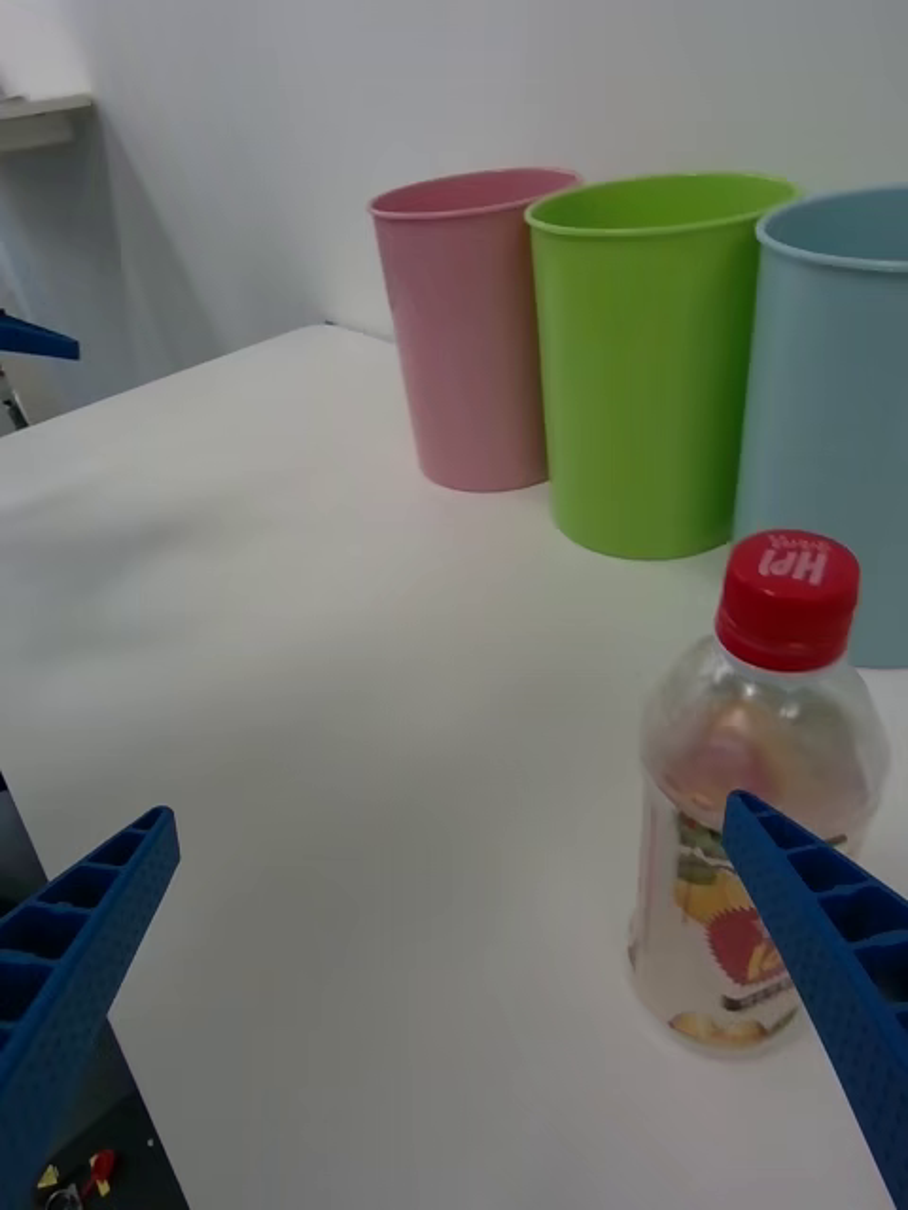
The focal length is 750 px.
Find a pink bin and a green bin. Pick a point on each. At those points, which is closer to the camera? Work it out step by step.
Pink bin: pixel (458, 275), depth ≈ 52.9 cm
Green bin: pixel (644, 322), depth ≈ 42.8 cm
Compare the depths: 42.8 < 52.9
Answer: green bin
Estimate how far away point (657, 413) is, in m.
0.462
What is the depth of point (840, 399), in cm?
34.7
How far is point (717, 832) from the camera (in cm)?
20.5
